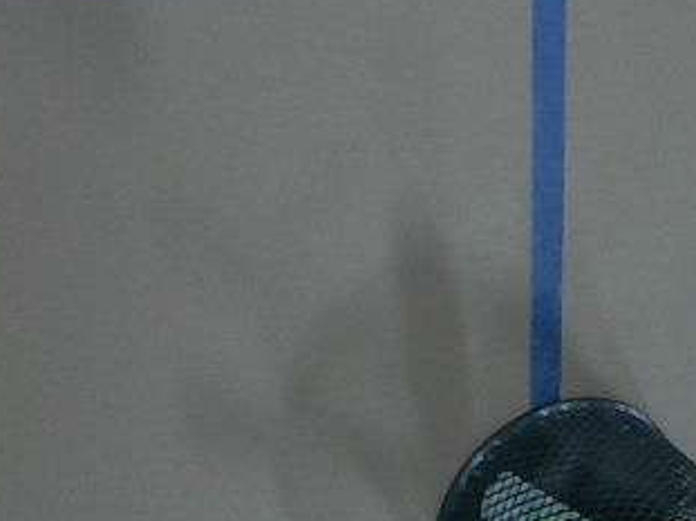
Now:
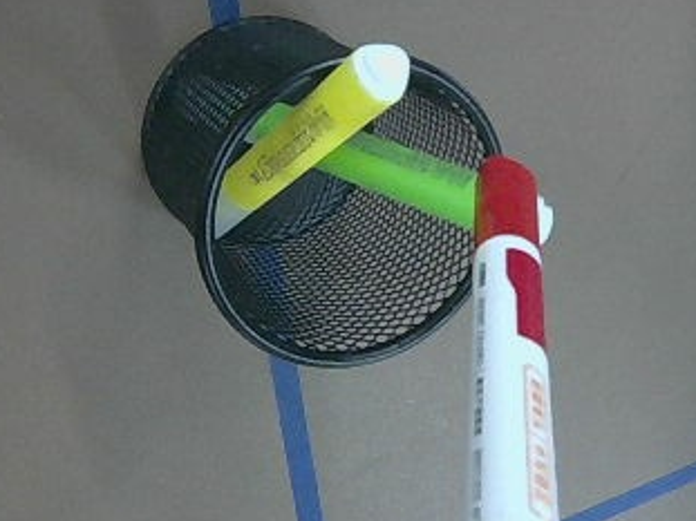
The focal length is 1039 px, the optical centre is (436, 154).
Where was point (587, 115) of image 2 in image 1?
out of view
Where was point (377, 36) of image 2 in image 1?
out of view
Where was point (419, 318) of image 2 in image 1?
out of view
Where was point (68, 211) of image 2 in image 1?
out of view
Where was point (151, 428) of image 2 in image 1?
out of view
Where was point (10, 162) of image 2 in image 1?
out of view
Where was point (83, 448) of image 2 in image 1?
out of view
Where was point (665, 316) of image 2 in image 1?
out of view
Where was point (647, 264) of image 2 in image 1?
out of view
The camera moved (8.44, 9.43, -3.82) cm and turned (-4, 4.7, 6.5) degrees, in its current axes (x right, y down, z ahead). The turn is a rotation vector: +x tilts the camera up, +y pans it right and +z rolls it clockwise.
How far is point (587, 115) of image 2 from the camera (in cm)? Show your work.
Same point in image 1: out of view, so can't triangulate
Estimated depth ≈ 42.4 cm
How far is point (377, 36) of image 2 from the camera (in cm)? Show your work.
Same point in image 1: out of view, so can't triangulate
Estimated depth ≈ 37.6 cm
